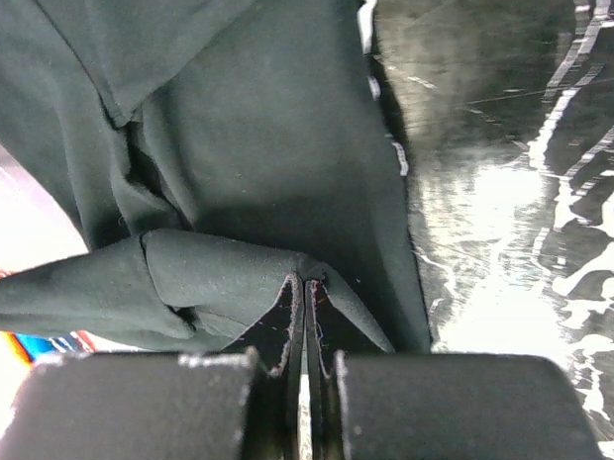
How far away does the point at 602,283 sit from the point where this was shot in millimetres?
149mm

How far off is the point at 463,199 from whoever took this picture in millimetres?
155mm

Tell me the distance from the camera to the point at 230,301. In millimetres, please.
218mm

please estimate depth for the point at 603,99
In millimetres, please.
117mm

